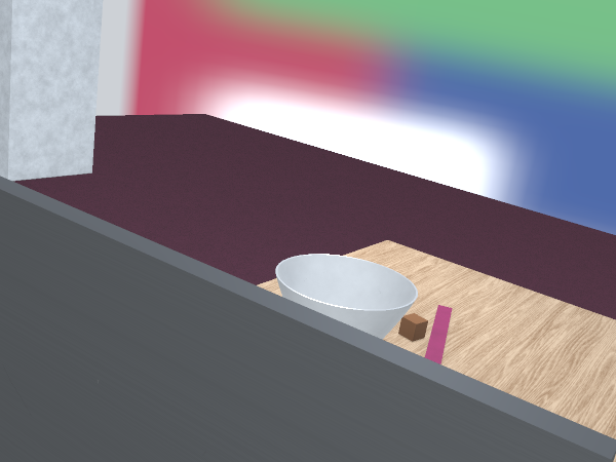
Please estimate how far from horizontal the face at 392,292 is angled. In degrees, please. about 65°
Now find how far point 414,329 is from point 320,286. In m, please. about 0.169 metres
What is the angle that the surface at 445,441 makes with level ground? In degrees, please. about 90°
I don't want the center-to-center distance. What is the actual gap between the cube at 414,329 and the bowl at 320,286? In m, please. about 0.059 metres
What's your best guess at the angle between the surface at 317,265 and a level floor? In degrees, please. about 67°
